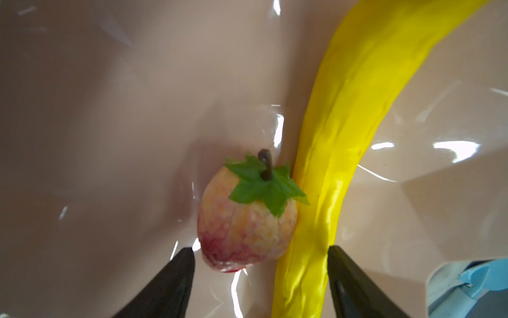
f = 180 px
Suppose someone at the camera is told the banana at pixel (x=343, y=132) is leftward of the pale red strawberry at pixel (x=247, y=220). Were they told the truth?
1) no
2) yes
1
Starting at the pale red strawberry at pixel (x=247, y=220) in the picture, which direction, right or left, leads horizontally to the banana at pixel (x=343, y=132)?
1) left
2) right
2
